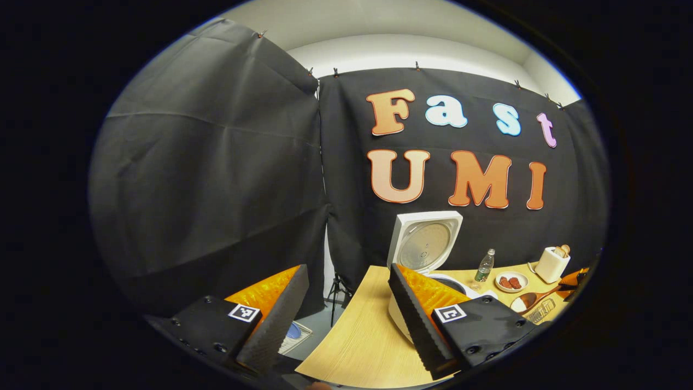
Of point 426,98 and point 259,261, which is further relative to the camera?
point 426,98

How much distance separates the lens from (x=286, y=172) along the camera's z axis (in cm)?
71.5

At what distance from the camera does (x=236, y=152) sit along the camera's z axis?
0.464m

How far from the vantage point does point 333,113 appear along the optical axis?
97.9 centimetres

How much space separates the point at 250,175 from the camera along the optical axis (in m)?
0.521

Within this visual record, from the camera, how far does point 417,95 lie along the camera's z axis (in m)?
0.784

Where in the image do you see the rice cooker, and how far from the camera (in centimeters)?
[421,254], 49.2 centimeters

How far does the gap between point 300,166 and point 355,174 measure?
34.4 centimetres

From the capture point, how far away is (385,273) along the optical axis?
808 mm

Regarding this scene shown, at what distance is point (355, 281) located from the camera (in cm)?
112.9

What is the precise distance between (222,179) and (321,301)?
1.206m

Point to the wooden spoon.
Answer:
(529, 300)

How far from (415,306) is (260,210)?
599 mm

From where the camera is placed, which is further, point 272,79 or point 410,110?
point 410,110

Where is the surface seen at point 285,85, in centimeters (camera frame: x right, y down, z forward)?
(-30.0, -61.0, 66.2)

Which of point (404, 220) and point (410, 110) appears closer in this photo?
point (404, 220)

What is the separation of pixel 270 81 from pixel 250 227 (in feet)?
2.254

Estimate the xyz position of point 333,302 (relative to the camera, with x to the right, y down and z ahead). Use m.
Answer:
(-0.097, 0.915, 1.075)

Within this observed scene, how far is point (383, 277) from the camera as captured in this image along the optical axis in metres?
0.764
